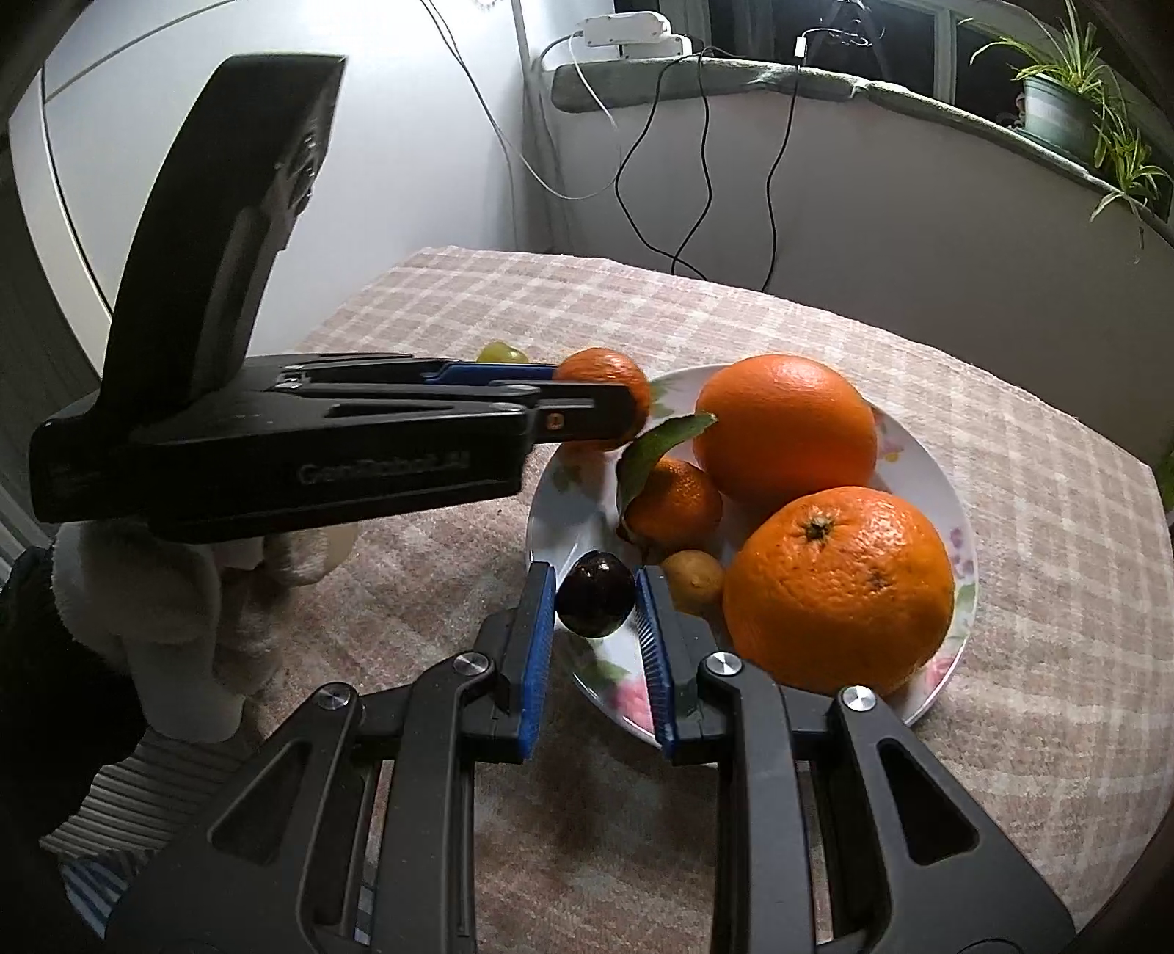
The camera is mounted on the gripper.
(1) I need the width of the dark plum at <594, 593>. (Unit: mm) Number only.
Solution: 21
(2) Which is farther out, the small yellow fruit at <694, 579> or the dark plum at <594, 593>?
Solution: small yellow fruit
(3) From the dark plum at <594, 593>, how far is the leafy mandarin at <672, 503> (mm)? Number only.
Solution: 49
